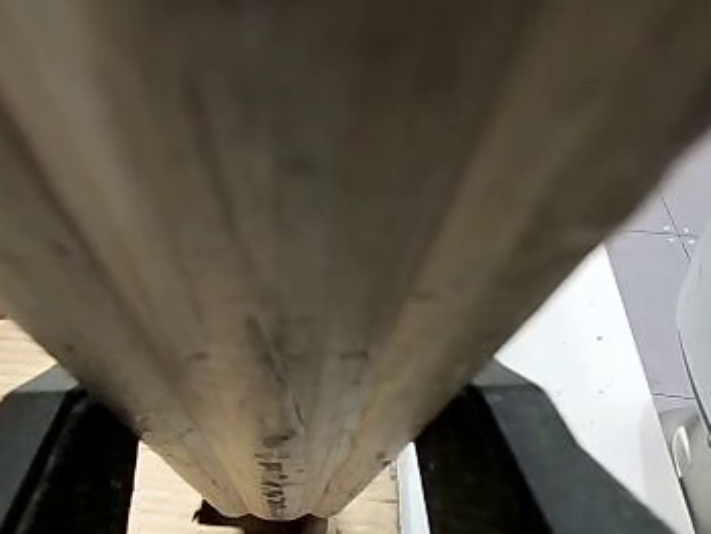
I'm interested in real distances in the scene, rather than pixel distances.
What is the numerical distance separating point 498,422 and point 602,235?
0.086 feet

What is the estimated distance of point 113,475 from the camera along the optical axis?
7.2cm

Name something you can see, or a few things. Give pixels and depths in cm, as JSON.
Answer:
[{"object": "leg", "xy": [257, 157], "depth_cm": 3.9}]

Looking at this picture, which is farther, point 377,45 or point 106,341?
point 106,341

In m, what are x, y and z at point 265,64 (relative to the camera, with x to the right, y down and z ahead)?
(-0.005, -0.011, 0.035)

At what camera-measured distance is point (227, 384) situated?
61 mm

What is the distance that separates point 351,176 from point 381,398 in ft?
0.110

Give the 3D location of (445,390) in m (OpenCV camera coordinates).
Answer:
(0.010, 0.014, 0.071)

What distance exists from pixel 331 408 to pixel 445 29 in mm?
43

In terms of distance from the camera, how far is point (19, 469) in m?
0.057

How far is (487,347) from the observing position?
6.4 cm

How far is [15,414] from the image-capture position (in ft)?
0.211

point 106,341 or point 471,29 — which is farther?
point 106,341

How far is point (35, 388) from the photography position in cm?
6.9

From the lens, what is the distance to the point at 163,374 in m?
0.059

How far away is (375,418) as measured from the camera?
0.072 meters
